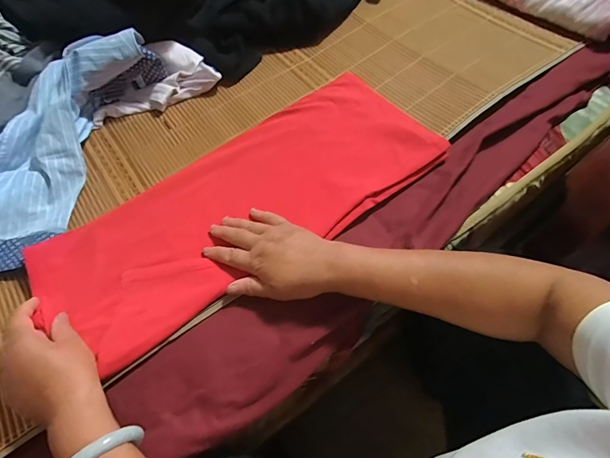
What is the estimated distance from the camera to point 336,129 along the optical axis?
55.1 centimetres

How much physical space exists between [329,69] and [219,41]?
0.210 meters

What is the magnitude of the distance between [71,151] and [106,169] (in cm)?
4.9

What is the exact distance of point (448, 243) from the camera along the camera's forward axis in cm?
48.6

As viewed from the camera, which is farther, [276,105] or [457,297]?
[276,105]

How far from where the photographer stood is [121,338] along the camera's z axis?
40.8 cm

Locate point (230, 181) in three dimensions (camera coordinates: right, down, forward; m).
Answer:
(-0.108, -0.069, 0.529)

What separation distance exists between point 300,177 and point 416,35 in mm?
361

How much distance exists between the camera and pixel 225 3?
2.230 feet

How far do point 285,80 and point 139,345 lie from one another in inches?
18.61

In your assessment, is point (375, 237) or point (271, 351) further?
point (375, 237)

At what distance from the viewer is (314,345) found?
1.375ft

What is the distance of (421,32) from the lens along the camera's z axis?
655 millimetres

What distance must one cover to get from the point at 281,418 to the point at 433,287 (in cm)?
33.0

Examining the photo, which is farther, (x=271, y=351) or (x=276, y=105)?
(x=276, y=105)

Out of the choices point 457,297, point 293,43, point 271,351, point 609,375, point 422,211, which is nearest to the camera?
point 609,375

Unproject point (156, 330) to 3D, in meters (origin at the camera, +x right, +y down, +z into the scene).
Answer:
(-0.170, 0.116, 0.420)

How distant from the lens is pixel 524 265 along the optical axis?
35.8cm

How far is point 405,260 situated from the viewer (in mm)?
389

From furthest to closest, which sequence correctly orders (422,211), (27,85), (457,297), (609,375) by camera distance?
1. (27,85)
2. (422,211)
3. (457,297)
4. (609,375)

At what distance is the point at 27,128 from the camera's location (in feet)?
1.735

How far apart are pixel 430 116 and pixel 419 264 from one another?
0.906 feet

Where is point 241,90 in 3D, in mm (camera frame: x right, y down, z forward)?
(-108, -235, 627)
